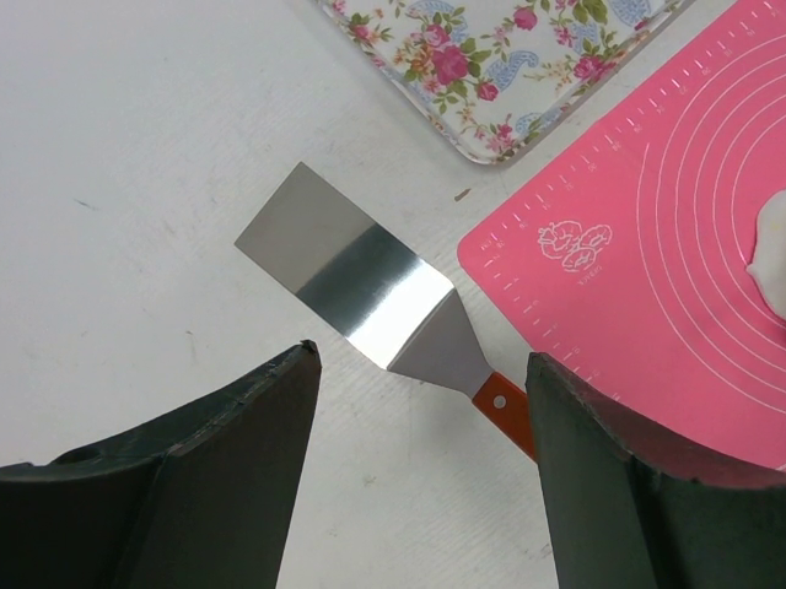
Swinging the camera right or left would put the dough closer to the centre of view. Which is it?
A. right
B. left
Answer: A
A point one quarter of the way from the orange handle toward the dough lies on which side of the orange handle, left or right?
A. left
B. right
Answer: B
